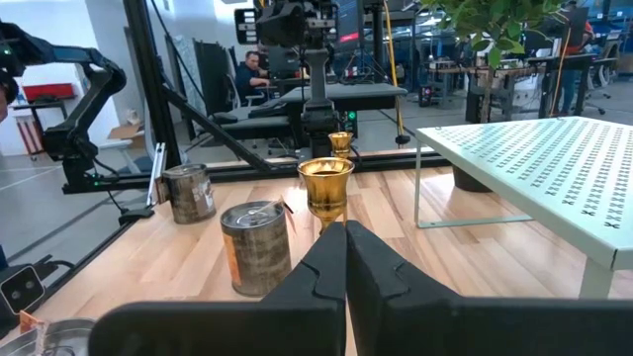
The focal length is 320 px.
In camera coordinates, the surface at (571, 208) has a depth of 7.8 inches.
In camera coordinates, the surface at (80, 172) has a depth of 30.1 inches.
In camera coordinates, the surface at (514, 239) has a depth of 17.4 inches.
